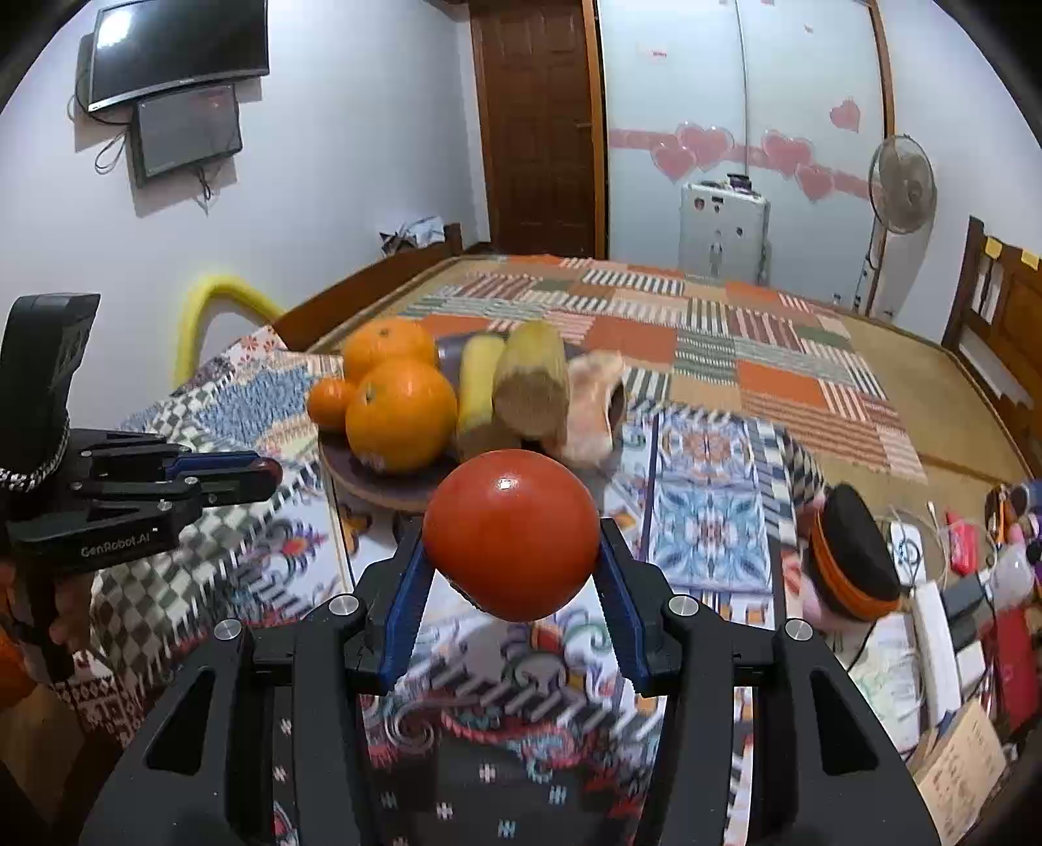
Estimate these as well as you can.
> What does the tomato at (512, 527) measure across? Measure in inches. Say it as you would aloud.
Two inches.
> I'm trying to figure out if the plate at (407, 492) or the tomato at (512, 527) is closer to the camera. Which?
The tomato.
